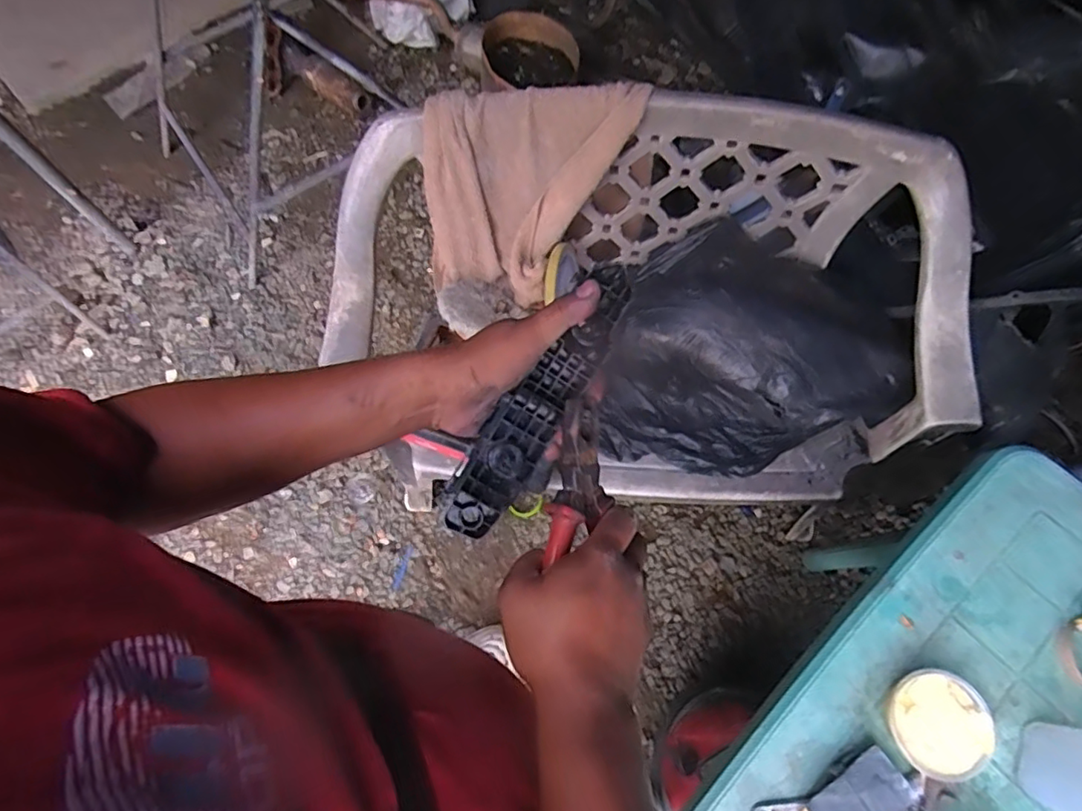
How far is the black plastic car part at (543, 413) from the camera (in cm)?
44.5
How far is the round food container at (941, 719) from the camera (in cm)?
70.0
